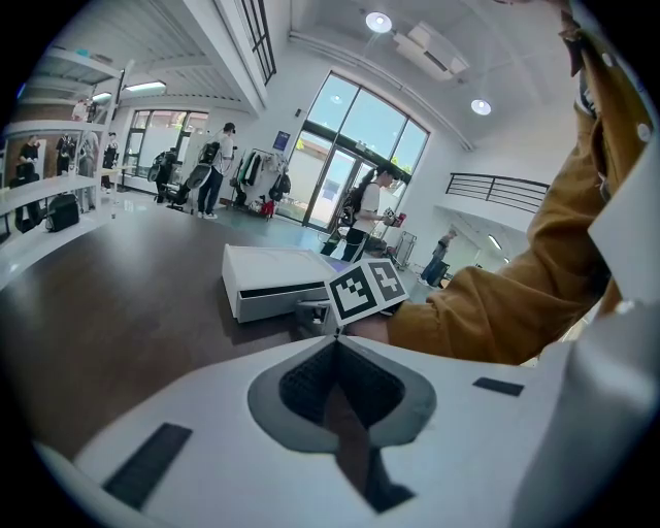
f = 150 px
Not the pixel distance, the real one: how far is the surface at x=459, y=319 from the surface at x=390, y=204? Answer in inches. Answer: 202 in
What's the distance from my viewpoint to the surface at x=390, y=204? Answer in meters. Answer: 4.60 m
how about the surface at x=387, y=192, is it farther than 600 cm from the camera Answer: no
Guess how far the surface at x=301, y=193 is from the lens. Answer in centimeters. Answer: 398 cm
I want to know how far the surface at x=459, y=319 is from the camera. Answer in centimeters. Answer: 14 cm
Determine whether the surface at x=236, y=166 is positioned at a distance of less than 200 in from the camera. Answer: yes
